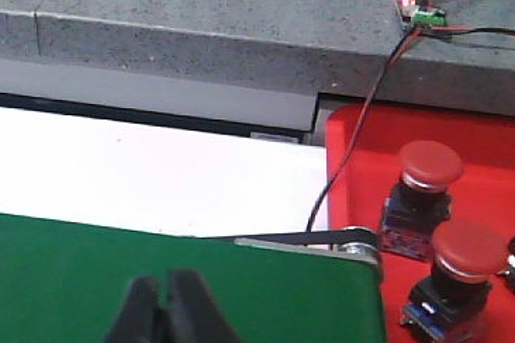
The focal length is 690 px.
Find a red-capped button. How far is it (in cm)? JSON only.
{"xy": [431, 163], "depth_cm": 41.9}
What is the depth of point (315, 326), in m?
0.335
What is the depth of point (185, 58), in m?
0.517
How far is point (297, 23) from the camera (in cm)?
51.6
